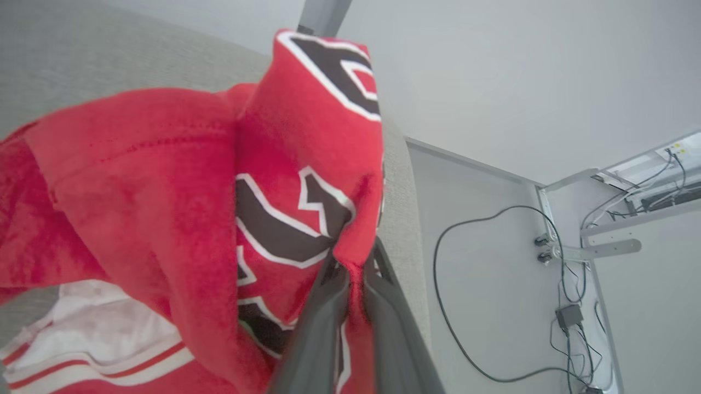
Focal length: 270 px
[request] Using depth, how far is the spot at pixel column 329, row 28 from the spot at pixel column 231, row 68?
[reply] 21.3 centimetres
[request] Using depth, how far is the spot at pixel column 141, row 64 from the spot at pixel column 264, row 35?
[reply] 23.7 centimetres
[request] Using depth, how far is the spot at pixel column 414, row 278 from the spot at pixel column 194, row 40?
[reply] 32.7 centimetres
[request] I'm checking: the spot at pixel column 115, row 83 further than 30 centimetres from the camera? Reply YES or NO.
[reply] NO
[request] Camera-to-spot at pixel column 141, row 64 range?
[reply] 22.9 centimetres
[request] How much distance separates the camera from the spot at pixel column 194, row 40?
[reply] 26.9 centimetres
